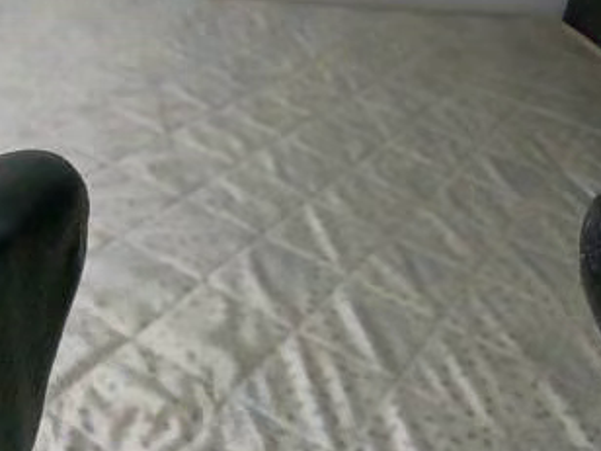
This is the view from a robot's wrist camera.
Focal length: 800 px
Along the depth axis, the spot at 408,186 lies beyond the spot at 6,248 by 84 centimetres.
Given the spot at 32,190 and the spot at 580,139, the farther one from the lens is the spot at 580,139.
From where the picture was taken, the spot at 412,92 is about 113 centimetres away.
As the crow flies, the spot at 580,139 to the spot at 6,248 is 112 centimetres.
Of the spot at 49,334 and the spot at 176,86, the more distant from the viewpoint is the spot at 176,86.
The spot at 49,334 and the spot at 412,92 sit about 107 centimetres from each other.
